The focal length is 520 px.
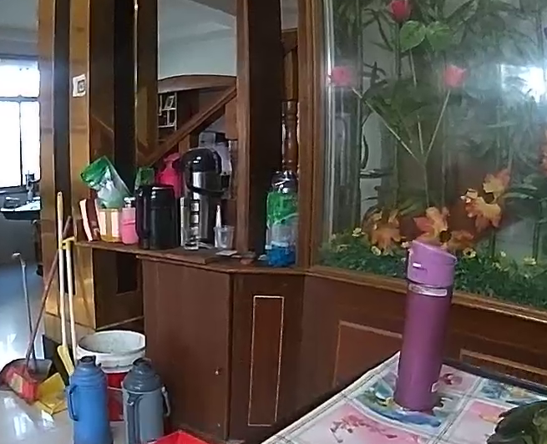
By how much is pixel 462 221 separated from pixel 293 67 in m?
0.88

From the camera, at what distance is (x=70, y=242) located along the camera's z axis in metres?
2.11

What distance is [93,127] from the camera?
2122 mm

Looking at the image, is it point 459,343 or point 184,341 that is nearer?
point 459,343

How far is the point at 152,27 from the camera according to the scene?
7.690 feet

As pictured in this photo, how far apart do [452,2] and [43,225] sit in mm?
1967

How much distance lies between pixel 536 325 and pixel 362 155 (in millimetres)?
747

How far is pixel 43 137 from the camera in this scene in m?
2.30

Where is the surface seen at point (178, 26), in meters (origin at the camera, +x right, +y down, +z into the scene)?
(-0.930, -2.180, 5.301)

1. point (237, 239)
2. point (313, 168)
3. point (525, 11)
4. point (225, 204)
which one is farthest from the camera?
point (225, 204)

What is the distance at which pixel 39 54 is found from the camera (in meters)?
2.27

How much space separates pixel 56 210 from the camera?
2.21m

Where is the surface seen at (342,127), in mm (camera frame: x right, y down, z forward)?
(234, -318, 1687)

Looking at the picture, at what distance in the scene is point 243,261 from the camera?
1737 millimetres

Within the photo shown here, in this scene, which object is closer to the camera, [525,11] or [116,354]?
[525,11]

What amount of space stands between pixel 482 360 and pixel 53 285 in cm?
187.2

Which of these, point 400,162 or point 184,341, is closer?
point 400,162

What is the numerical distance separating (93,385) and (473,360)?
1286 millimetres

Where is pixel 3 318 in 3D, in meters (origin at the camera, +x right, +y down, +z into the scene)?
(-1.923, 0.637, 3.277)

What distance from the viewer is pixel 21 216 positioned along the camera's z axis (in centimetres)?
418.9

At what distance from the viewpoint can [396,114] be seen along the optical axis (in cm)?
158.5

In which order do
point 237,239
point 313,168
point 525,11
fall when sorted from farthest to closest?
1. point 237,239
2. point 313,168
3. point 525,11

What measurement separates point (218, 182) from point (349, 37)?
30.67 inches
